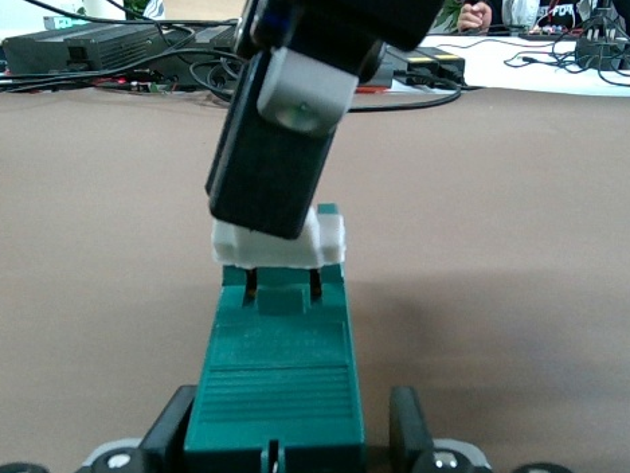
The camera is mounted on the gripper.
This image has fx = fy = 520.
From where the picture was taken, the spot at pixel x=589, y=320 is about 21 cm away.
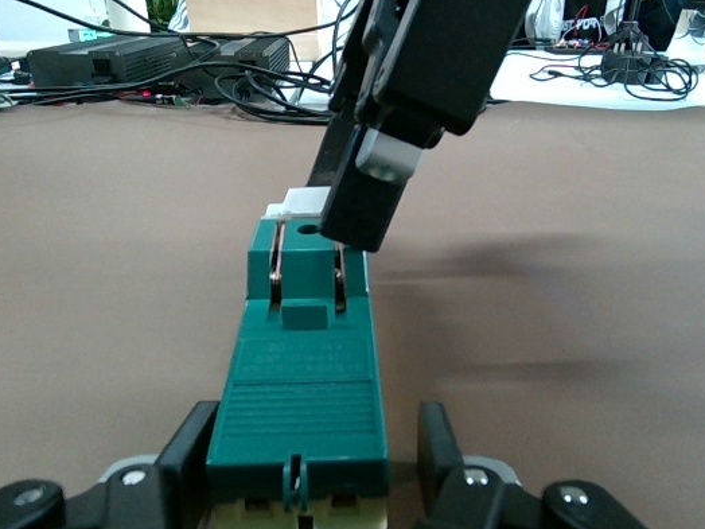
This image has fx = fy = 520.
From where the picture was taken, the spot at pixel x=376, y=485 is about 13 cm away.
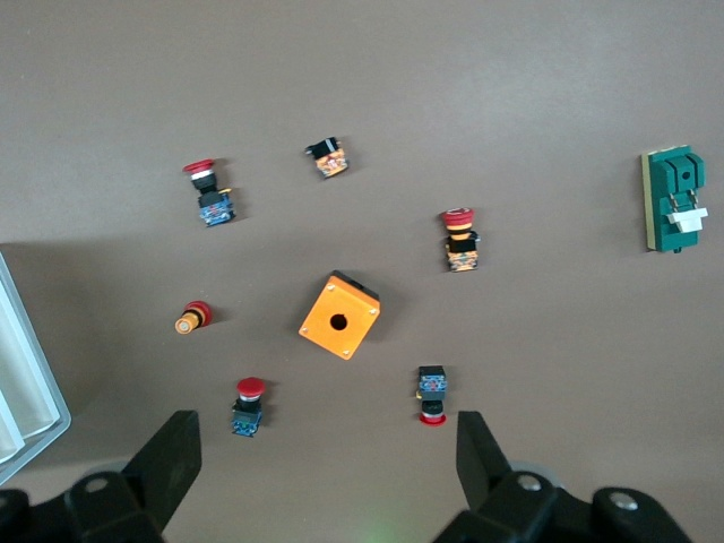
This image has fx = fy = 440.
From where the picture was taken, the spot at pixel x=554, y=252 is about 56 cm away.
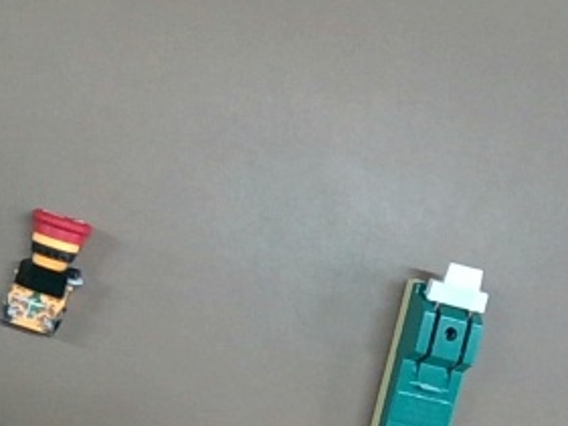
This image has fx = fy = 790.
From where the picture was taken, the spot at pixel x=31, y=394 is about 50 cm away.
